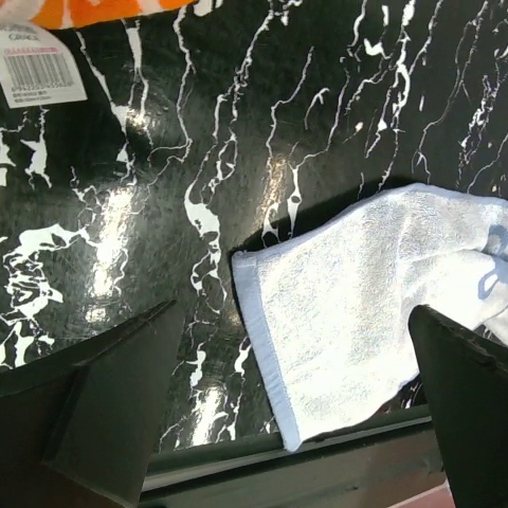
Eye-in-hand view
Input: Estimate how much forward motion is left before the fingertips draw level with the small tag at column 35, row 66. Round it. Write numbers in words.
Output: nine centimetres
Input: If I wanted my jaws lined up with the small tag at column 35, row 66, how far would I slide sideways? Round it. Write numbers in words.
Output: left eleven centimetres
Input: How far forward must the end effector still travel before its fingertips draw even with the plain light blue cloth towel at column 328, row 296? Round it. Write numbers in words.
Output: ten centimetres
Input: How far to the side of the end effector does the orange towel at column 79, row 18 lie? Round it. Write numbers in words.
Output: left nine centimetres
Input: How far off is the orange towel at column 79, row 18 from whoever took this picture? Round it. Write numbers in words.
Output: seventeen centimetres
